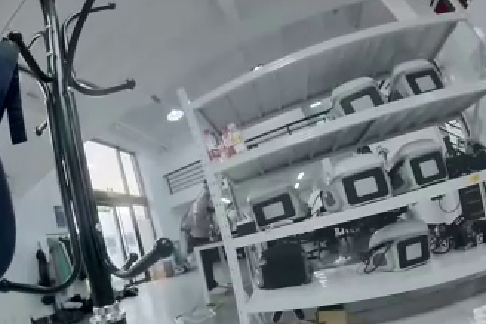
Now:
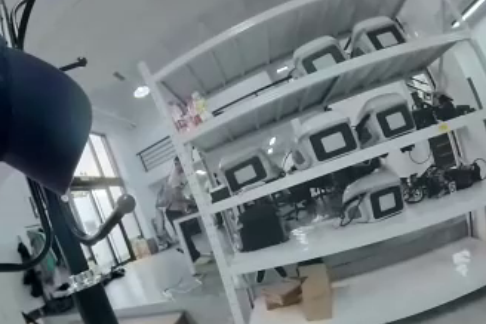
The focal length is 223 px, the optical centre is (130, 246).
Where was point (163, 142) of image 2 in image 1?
[192, 167]
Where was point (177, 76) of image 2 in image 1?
[214, 105]
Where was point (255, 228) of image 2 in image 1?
[278, 266]
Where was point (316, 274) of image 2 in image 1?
[335, 320]
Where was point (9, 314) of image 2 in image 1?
[18, 317]
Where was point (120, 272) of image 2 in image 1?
[133, 292]
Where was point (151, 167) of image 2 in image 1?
[177, 190]
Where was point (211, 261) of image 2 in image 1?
[228, 292]
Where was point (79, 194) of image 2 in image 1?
[102, 209]
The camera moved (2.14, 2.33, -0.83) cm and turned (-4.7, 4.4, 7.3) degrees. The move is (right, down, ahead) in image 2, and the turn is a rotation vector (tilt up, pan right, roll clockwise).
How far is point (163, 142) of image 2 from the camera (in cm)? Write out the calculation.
Same point in image 1: (192, 167)
Lens distortion: too large to triangulate
Depth by eye ≈ 592.4 cm
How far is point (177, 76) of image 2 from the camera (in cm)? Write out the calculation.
Same point in image 1: (214, 105)
Lens distortion: too large to triangulate
Depth by eye ≈ 108.1 cm
